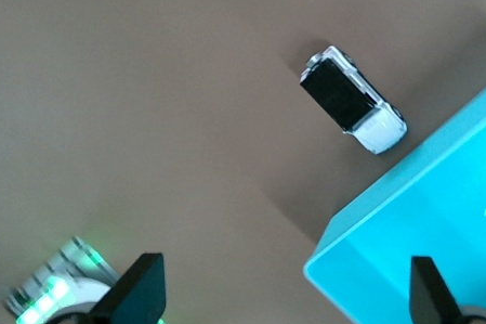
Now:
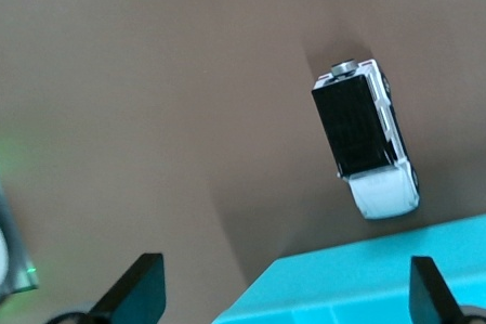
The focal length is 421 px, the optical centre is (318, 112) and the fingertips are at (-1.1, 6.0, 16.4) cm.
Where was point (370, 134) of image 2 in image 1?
[350, 94]
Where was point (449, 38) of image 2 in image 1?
[374, 8]
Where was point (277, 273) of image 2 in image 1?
[335, 223]
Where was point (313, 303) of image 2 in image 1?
[359, 222]
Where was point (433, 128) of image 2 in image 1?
[393, 72]
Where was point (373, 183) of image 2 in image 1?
[369, 127]
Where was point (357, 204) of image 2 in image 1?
[366, 147]
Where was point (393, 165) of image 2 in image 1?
[375, 107]
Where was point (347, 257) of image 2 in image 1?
[377, 187]
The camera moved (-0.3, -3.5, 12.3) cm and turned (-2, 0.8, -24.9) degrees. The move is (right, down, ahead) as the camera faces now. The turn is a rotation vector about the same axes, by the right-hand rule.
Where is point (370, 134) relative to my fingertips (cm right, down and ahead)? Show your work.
In image 1: (350, 94)
Lens distortion: small
With the camera's turn undone = (350, 94) rotated by (2, -0.8, 24.9) degrees = (352, 94)
Shift in y = 94 - 134 = -40 px
Pixels from centre = 94 - 112 = -18 px
Depth = (focal length × move down - pixels from centre × move ahead) / shift = (421 × (-3.5) - (-18) × 12.3) / (-40) = (-1473.5 - (-221.4)) / (-40) = -1252.1 / (-40) = 31.3 cm
Right of the camera = (x - centre x) × depth / focal length = (370 - 318) × 31.3 / 421 = 3.9 cm
Down from the camera = (y - centre y) × depth / focal length = (134 - 112) × 31.3 / 421 = 1.6 cm
Offset = (right, down, depth) - fingertips = (3.9, 1.6, 31.3) - (-1.1, 6.0, 16.4) = (5.0, -4.4, 14.9) cm
Between the fingers? no
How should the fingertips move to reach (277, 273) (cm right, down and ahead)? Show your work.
In image 1: (335, 223)
Lens distortion: small
With the camera's turn undone = (335, 223) rotated by (2, -0.8, 24.9) degrees = (284, 204)
Shift in y = 204 - 273 = -69 px
Pixels from centre = 204 - 112 = 92 px
Depth = (focal length × move down - pixels from centre × move ahead) / shift = (421 × (-3.5) - 92 × 12.3) / (-69) = (-1473.5 - 1131.6) / (-69) = -2605.1 / (-69) = 37.8 cm
Right of the camera ≈ -3.7 cm
Down from the camera ≈ 14.6 cm
Offset = (right, down, depth) - fingertips = (-3.7, 14.6, 37.8) - (-1.1, 6.0, 16.4) = (-2.6, 8.6, 21.4) cm
Between the fingers? no
